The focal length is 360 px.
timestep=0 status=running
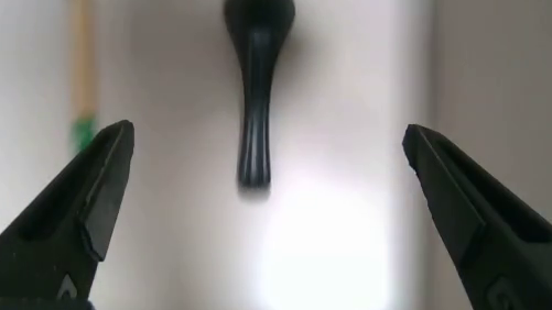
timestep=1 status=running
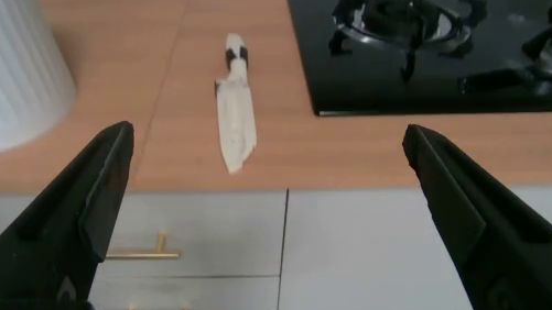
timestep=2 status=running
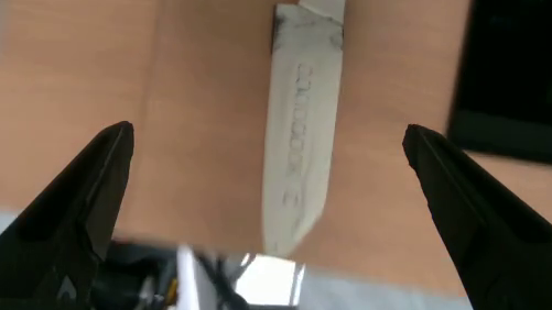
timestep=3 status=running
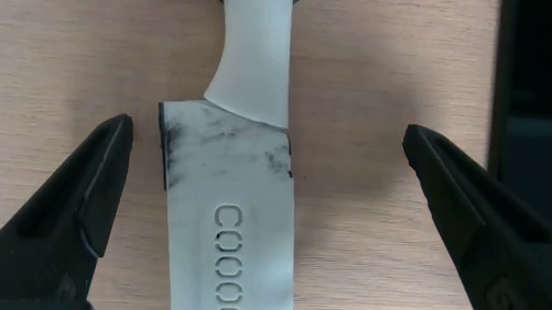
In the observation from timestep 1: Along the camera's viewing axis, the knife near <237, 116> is 40.0cm out.
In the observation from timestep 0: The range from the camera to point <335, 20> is 24.2cm.
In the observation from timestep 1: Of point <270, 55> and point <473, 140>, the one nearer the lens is point <473, 140>.
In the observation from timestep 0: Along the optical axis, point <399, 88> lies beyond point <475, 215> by 16.2cm.
